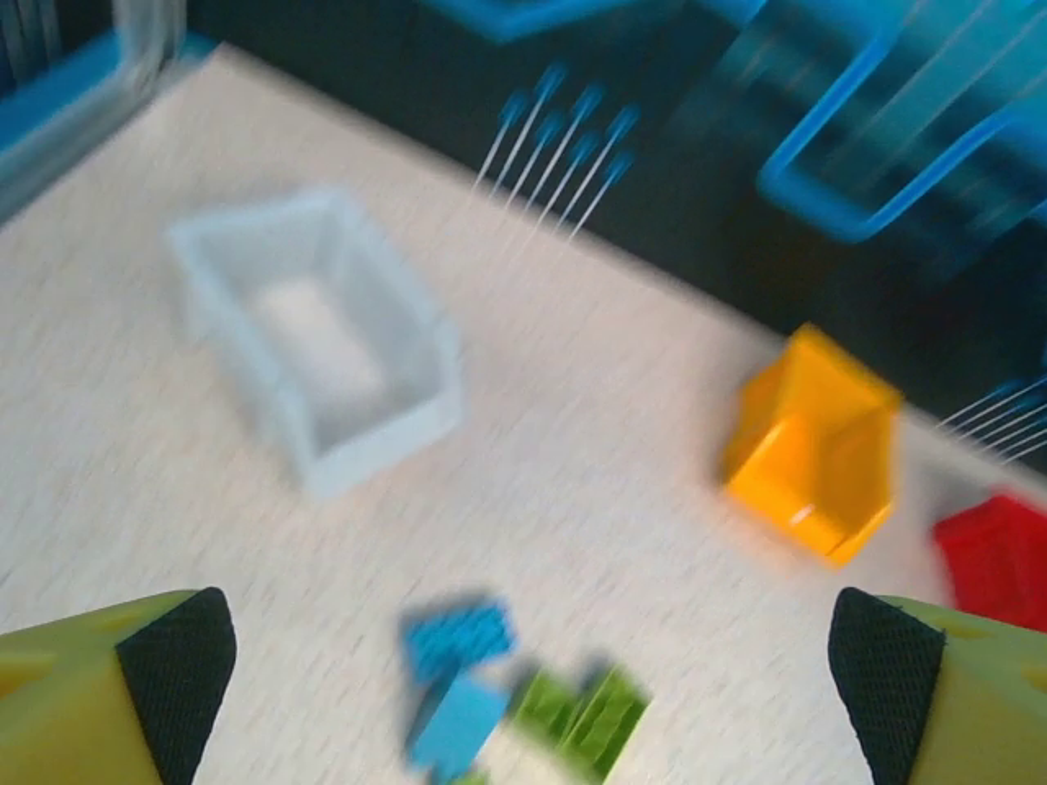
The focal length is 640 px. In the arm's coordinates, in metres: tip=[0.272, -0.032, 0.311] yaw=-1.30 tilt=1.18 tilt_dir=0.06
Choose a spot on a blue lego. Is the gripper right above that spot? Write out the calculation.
Blue lego: at (463, 710)
Spot straight below the gripper: below the picture
Gap right in the picture ≈ 0.086 m
Gap up in the picture ≈ 0.040 m
Picture right, in the arm's axes = (cos(yaw), sin(yaw)) = (cos(-1.30), sin(-1.30)) = (0.267, -0.964)
Picture up, in the arm's axes = (-sin(yaw), cos(yaw)) = (0.964, 0.267)
Move = gap right × picture right + gap up × picture up = 0.086 × (0.267, -0.964) + 0.040 × (0.964, 0.267) = (0.062, -0.072) m
Target = tip + move = (0.272, -0.032) + (0.062, -0.072) = (0.334, -0.104) m
Length of the move = √(0.062² + (-0.072)²) = 0.095 m
Lined up (within 0.02 m)? 0.095 ≥ 0.02, so no
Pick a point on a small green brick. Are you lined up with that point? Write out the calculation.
Small green brick: at (597, 736)
Spot straight below the gripper: below the picture
Gap right in the picture ≈ 0.176 m
Gap up in the picture ≈ 0.036 m
Picture right, in the arm's axes = (cos(yaw), sin(yaw)) = (cos(-1.30), sin(-1.30)) = (0.267, -0.964)
Picture up, in the arm's axes = (-sin(yaw), cos(yaw)) = (0.964, 0.267)
Move = gap right × picture right + gap up × picture up = 0.176 × (0.267, -0.964) + 0.036 × (0.964, 0.267) = (0.082, -0.160) m
Target = tip + move = (0.272, -0.032) + (0.082, -0.160) = (0.354, -0.192) m
Length of the move = √(0.082² + (-0.160)²) = 0.180 m
Lined up (within 0.02 m)? 0.180 ≥ 0.02, so no
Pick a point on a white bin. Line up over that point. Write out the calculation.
White bin: at (336, 344)
Spot straight below the gripper: below the picture
Gap right in the picture ≈ -0.018 m
Gap up in the picture ≈ 0.280 m
Picture right, in the arm's axes = (cos(yaw), sin(yaw)) = (cos(-1.30), sin(-1.30)) = (0.267, -0.964)
Picture up, in the arm's axes = (-sin(yaw), cos(yaw)) = (0.964, 0.267)
Move = gap right × picture right + gap up × picture up = -0.018 × (0.267, -0.964) + 0.280 × (0.964, 0.267) = (0.265, 0.092) m
Target = tip + move = (0.272, -0.032) + (0.265, 0.092) = (0.537, 0.060) m
Length of the move = √(0.265² + 0.092²) = 0.281 m
Lined up before the move (within 0.02 m)? 0.281 ≥ 0.02, so no
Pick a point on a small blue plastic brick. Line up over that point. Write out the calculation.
Small blue plastic brick: at (460, 638)
Spot straight below the gripper: below the picture
Gap right in the picture ≈ 0.088 m
Gap up in the picture ≈ 0.081 m
Picture right, in the arm's axes = (cos(yaw), sin(yaw)) = (cos(-1.30), sin(-1.30)) = (0.267, -0.964)
Picture up, in the arm's axes = (-sin(yaw), cos(yaw)) = (0.964, 0.267)
Move = gap right × picture right + gap up × picture up = 0.088 × (0.267, -0.964) + 0.081 × (0.964, 0.267) = (0.102, -0.063) m
Target = tip + move = (0.272, -0.032) + (0.102, -0.063) = (0.374, -0.095) m
Length of the move = √(0.102² + (-0.063)²) = 0.120 m
Lined up before the move (within 0.02 m)? 0.120 ≥ 0.02, so no
